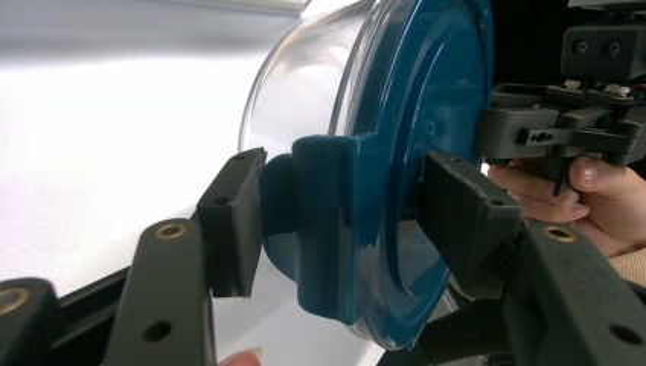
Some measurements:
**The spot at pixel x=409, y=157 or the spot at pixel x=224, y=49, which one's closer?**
The closer one is the spot at pixel x=409, y=157.

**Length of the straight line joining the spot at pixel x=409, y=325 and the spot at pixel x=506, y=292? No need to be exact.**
I'd say 3 in.

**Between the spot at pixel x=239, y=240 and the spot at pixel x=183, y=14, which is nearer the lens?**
The spot at pixel x=239, y=240.

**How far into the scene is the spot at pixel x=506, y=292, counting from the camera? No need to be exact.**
Close to 3 in.

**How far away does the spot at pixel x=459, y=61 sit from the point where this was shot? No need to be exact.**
I'd say 5 in.

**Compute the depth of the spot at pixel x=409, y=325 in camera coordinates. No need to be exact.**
6 in or so.

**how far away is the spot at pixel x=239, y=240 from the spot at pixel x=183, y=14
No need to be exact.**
About 9 in, straight-line.

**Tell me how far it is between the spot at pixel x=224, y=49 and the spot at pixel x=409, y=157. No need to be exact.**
The distance is about 8 in.

